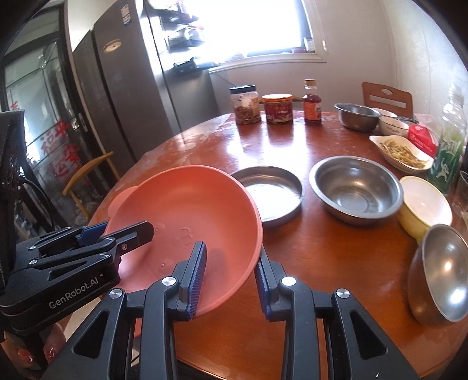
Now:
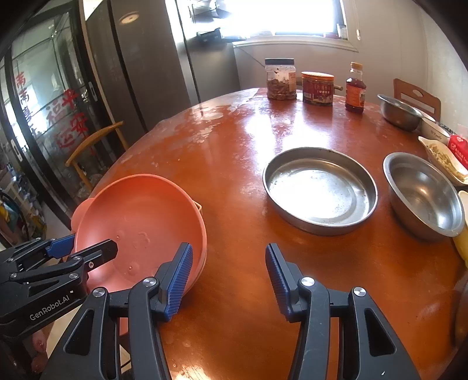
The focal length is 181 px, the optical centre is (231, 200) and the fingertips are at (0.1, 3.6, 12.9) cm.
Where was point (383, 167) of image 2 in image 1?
[310, 173]
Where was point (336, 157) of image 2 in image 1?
[276, 171]
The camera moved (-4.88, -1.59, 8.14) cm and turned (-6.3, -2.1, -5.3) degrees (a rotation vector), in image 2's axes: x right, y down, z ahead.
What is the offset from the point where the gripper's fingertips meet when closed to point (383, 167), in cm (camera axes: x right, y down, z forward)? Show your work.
In image 1: (310, 173)
Lens distortion: too large to triangulate
Depth ≈ 15.2 cm
Right of the camera ≈ 17.7 cm
Down from the camera ≈ -3.8 cm
Offset = (right, down, depth) − fingertips = (17.7, -3.8, 15.2) − (0.1, 3.6, 12.9) = (17.6, -7.4, 2.3) cm
Between the fingers? no
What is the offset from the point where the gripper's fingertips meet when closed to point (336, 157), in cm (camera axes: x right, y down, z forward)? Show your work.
In image 1: (276, 171)
Lens distortion: too large to triangulate
Depth ≈ 21.3 cm
Right of the camera ≈ 14.5 cm
Down from the camera ≈ -5.8 cm
Offset = (right, down, depth) − fingertips = (14.5, -5.8, 21.3) − (0.1, 3.6, 12.9) = (14.4, -9.4, 8.4) cm
Between the fingers? no
